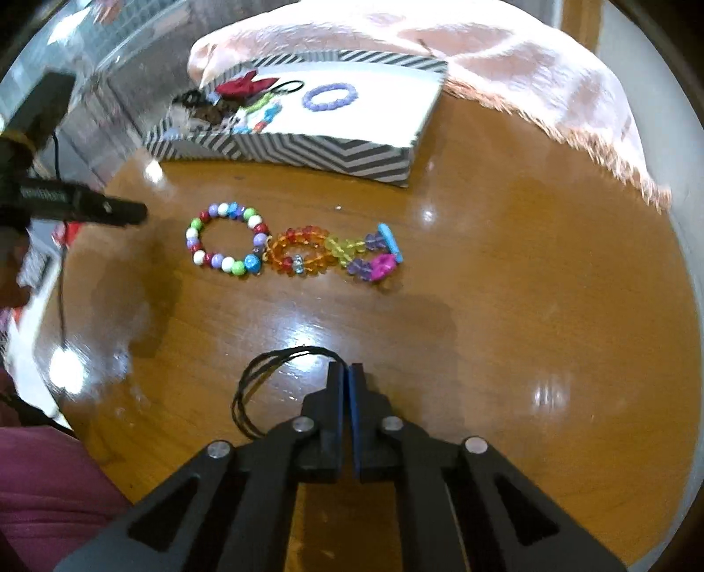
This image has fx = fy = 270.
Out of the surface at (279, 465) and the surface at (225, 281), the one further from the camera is the surface at (225, 281).
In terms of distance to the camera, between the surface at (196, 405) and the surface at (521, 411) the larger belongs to the surface at (196, 405).
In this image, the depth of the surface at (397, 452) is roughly 3 inches.
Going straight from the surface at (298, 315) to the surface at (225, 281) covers 2 inches.
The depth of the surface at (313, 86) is 10 inches.
